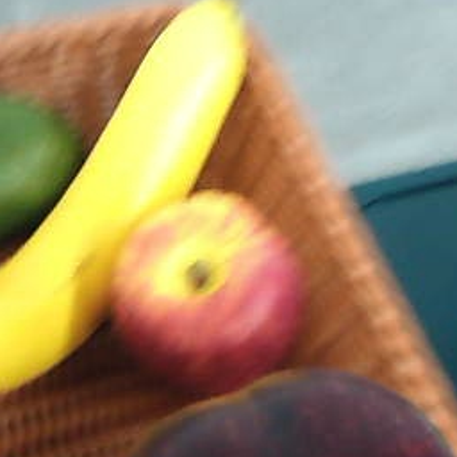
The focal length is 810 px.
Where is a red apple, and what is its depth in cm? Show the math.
Position in the image: (207, 291)
Opposite edges: (128, 348), (286, 243)
Apparent size = sqrt((286 - 128)^2 + (348 - 243)^2) = 190 px
True size ≈ 6.7 cm
Distance from the camera = focal length * true size / apparent size = 810 * 6.7 / 190 = 28.6 cm
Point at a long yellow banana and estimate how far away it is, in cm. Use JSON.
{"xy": [34, 309], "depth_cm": 28.3}
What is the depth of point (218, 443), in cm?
10.3
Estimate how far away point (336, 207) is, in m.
0.315
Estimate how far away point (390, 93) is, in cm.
43.3
